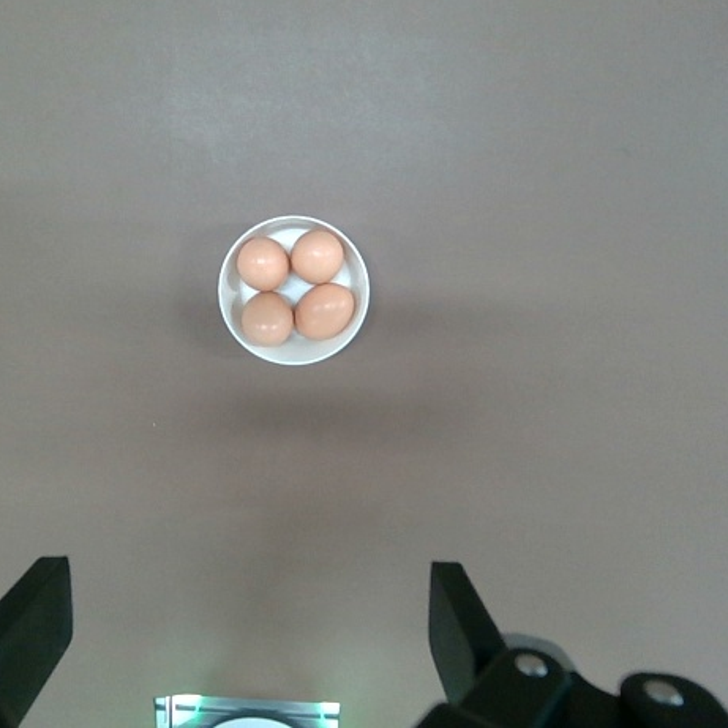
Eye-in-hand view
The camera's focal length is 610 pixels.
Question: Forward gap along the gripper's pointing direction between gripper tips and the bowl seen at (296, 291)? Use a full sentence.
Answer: Along where the gripper points, the separation between its tips and the bowl seen at (296, 291) is 0.352 metres.

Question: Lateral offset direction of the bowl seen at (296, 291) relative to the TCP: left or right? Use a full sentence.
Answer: Measured against the claw, the bowl seen at (296, 291) lies right.

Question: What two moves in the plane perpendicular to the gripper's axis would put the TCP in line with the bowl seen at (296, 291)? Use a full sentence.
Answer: In gripper coordinates, pointing the fingers straight at the bowl seen at (296, 291) calls for a shift of 0.014 metres to the right and 0.069 metres up.

